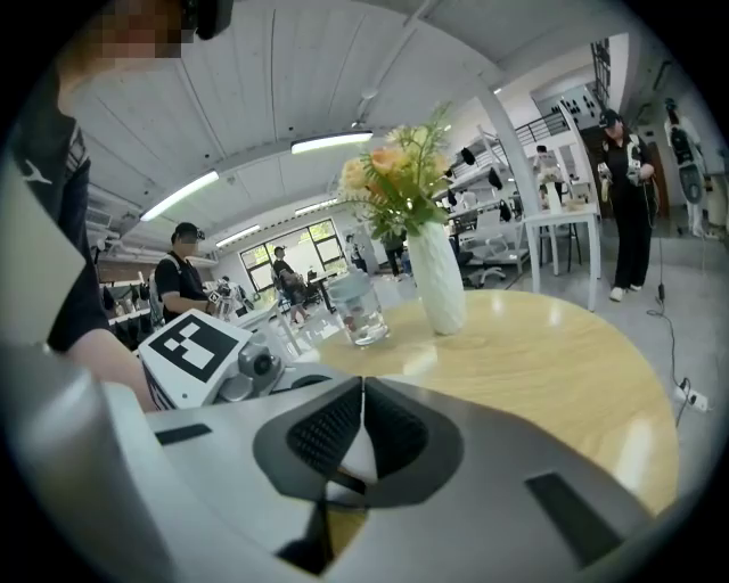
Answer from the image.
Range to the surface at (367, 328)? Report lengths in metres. Approx. 0.330 metres
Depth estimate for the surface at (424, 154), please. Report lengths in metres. Approx. 0.153 metres
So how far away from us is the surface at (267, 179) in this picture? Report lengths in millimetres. Approx. 2591 millimetres
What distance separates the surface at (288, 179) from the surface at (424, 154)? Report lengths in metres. Approx. 3.915 metres
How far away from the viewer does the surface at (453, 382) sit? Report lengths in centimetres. Approx. 19.1 centimetres
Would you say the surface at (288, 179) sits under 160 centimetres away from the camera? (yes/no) No
